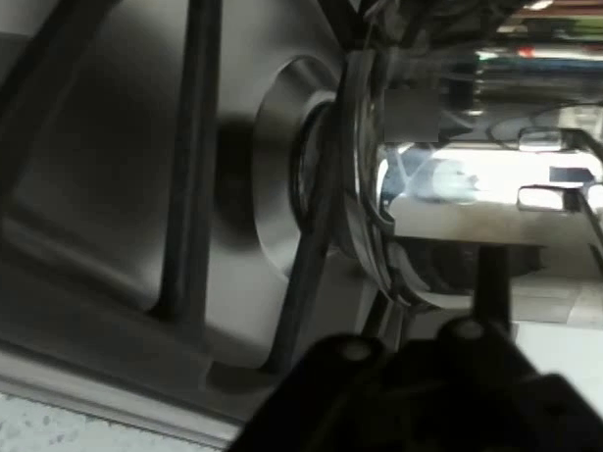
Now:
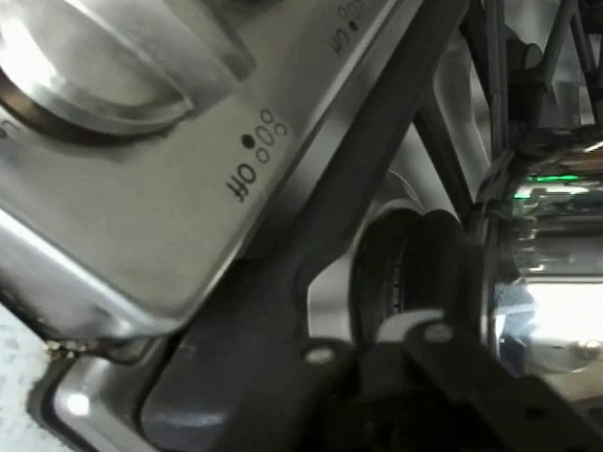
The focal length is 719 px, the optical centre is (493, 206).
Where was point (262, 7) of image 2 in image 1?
out of view
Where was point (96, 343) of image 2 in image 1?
out of view
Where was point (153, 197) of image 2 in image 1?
out of view
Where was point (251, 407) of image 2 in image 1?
on the gripper
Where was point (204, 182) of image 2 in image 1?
out of view
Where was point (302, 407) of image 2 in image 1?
on the gripper
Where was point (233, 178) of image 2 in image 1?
out of view
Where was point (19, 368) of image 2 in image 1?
out of view
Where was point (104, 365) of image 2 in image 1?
out of view
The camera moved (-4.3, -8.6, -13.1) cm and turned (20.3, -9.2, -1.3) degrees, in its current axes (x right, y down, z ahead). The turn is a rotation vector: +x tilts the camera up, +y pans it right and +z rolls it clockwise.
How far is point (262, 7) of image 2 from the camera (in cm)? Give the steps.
Same point in image 1: out of view, so can't triangulate
Depth ~ 21.9 cm
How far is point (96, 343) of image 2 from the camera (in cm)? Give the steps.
Same point in image 1: out of view, so can't triangulate
Depth ~ 18.0 cm
